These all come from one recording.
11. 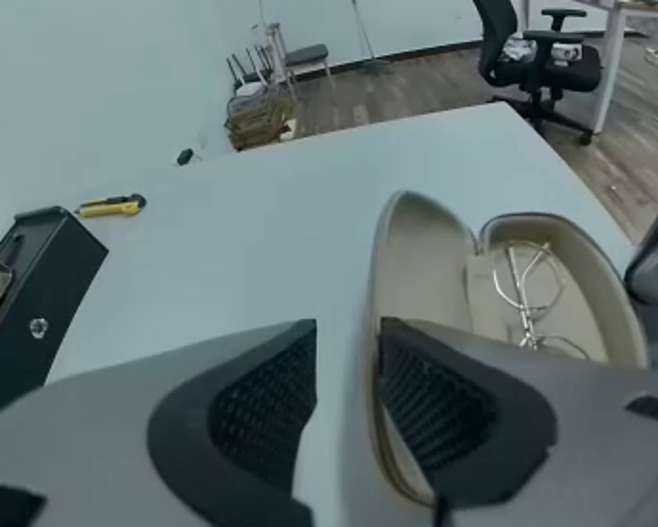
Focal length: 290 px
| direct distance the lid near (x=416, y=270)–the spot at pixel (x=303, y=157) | 0.24 m |
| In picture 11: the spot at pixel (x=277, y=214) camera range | 0.28 m |
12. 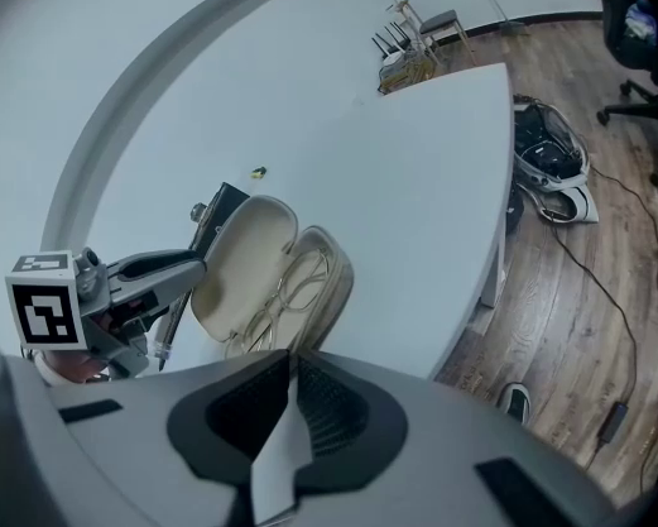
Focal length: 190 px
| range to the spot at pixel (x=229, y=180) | 0.82 m |
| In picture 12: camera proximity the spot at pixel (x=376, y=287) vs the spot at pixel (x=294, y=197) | The spot at pixel (x=376, y=287) |
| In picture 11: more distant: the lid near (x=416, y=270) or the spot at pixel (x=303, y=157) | The spot at pixel (x=303, y=157) |
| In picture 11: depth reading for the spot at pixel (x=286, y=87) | 1.80 m |
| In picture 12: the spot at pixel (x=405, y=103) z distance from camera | 0.16 m |
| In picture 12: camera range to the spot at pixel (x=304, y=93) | 0.90 m |
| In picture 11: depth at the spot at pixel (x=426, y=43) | 2.04 m |
